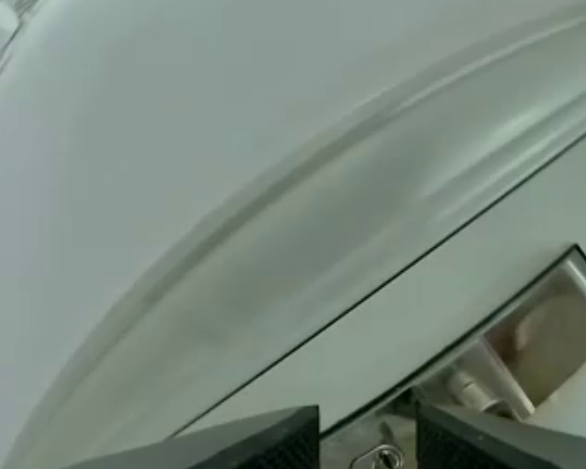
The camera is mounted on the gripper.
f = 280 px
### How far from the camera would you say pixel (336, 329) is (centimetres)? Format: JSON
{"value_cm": 17.7}

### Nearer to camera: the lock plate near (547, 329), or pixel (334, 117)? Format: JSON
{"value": "lock plate near (547, 329)"}

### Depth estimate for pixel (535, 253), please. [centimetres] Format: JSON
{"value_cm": 14.2}

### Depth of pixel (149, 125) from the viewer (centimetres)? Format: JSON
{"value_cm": 30.1}

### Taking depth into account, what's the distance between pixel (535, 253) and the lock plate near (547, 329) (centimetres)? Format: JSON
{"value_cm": 5.3}

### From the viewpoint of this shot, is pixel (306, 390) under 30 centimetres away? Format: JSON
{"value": true}

